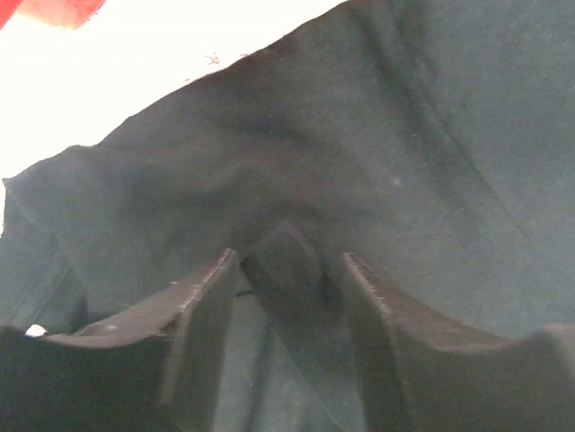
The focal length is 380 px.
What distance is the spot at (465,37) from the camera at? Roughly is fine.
15 cm
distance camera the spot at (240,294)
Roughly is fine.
18 cm
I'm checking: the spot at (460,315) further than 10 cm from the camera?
yes
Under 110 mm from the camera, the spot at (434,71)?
no
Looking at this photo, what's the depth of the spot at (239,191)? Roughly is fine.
16 cm
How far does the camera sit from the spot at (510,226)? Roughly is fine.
17 cm
